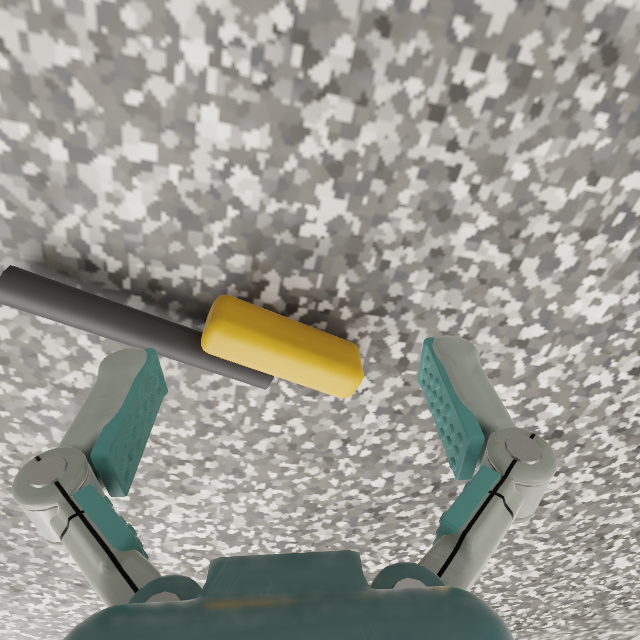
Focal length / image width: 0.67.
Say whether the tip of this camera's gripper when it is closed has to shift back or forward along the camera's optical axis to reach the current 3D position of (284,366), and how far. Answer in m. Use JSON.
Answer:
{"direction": "forward", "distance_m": 0.019}

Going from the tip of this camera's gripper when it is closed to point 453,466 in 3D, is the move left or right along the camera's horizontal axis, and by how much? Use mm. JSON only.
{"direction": "right", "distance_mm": 37}

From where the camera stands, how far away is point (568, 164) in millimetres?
125

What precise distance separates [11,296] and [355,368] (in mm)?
105

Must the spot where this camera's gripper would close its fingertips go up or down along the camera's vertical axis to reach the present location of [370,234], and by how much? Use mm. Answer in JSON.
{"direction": "up", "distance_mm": 38}

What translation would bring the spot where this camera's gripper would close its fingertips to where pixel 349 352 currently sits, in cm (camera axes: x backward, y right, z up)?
(-3.1, 1.8, 0.0)

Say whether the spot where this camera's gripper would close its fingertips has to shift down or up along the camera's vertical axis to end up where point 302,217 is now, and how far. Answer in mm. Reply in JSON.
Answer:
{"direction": "up", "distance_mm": 42}

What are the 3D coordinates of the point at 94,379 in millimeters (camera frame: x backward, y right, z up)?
(-165, -86, -23)

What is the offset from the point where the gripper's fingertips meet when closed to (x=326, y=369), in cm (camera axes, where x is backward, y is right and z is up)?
(-2.2, 1.0, -0.5)

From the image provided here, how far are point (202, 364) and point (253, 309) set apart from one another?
25 mm

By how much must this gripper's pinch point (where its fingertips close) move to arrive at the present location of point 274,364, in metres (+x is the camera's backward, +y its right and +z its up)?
(-0.019, -0.007, -0.003)

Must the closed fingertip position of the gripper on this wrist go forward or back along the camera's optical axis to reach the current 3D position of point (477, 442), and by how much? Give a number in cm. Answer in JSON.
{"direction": "back", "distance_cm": 3.0}

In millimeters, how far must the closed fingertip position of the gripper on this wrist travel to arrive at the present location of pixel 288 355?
18

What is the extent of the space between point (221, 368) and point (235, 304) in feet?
0.072

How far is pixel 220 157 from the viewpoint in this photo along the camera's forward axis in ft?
0.392

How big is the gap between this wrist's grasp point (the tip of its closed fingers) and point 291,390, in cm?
5.6

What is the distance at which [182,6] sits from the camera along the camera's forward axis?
3.92 inches

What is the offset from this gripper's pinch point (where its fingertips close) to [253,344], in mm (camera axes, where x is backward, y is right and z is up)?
(-14, -13, 4)

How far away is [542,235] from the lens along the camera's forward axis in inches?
5.45

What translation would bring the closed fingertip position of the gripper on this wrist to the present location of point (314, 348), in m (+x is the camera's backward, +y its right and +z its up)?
(-0.023, 0.006, 0.002)
